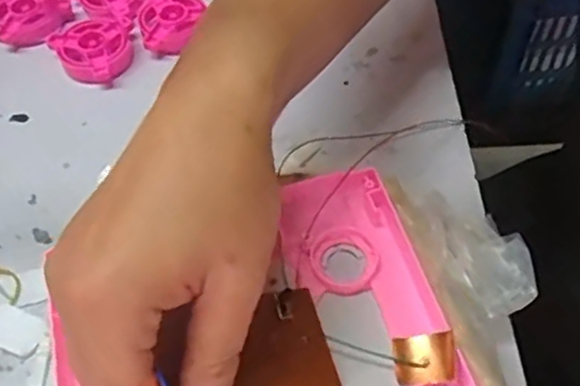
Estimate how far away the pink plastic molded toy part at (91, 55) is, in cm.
43.1
